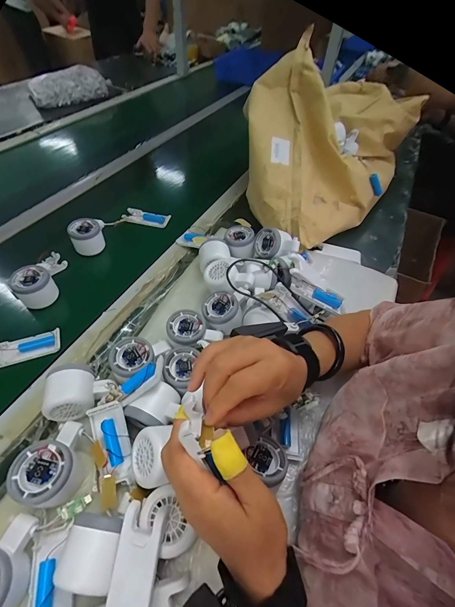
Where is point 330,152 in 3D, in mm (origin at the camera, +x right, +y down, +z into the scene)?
(215, -314, 606)

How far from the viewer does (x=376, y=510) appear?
0.780ft

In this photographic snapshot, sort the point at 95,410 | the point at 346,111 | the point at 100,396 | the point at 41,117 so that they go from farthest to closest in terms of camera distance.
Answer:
the point at 41,117
the point at 346,111
the point at 100,396
the point at 95,410

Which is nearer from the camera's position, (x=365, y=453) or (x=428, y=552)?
(x=428, y=552)

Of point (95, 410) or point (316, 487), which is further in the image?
point (95, 410)

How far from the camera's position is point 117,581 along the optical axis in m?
0.255

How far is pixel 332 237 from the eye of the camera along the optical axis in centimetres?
65.3

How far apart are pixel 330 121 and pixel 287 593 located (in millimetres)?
710

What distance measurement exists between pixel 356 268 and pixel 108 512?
57.5 cm

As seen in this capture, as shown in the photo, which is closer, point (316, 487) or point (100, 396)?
point (316, 487)

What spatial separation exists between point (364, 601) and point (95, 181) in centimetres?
87.6

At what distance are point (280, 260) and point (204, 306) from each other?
0.159m

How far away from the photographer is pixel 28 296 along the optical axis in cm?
47.9

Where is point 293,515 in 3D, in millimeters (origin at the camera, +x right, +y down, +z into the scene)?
(76, 243, 333)

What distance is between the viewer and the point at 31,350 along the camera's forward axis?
1.450 feet

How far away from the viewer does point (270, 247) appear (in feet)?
1.767

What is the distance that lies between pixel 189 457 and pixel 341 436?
179 millimetres

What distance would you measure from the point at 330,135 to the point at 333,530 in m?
0.644

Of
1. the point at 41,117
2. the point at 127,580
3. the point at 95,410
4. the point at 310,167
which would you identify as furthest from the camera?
the point at 41,117

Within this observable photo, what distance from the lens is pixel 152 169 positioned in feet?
6.637

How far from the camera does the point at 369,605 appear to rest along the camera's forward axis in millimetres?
199

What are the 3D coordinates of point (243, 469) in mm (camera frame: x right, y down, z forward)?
(12, 124, 217)

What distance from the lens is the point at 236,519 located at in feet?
0.662
